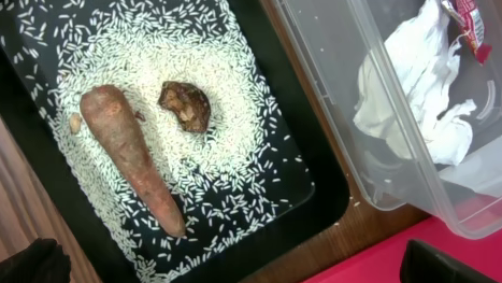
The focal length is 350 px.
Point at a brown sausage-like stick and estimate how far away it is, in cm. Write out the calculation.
Pixel: (106, 110)
Opposite edges: (94, 87), (166, 231)
Size in the image = sqrt((166 - 94)**2 + (231 - 87)**2) = 161 px
Real size ~ 11.7 cm
Depth = focal length * real size / size in the image = 350 * 11.7 / 161 = 25.4 cm
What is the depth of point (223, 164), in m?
0.282
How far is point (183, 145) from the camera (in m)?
0.275
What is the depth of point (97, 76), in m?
0.262
